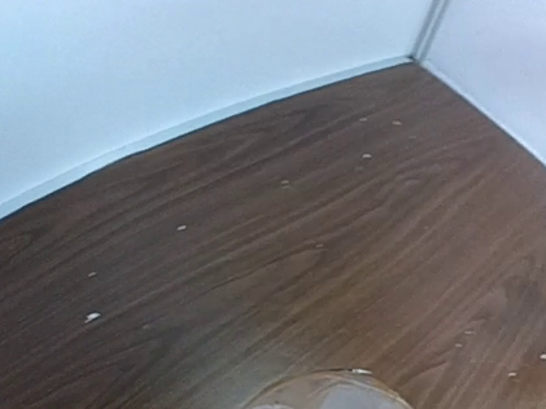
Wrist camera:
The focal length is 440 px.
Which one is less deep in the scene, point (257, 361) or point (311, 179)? point (257, 361)
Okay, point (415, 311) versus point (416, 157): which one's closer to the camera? point (415, 311)
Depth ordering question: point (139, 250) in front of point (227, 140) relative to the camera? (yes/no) yes
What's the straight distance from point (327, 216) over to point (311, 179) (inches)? 2.4
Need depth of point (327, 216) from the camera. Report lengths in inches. 20.4
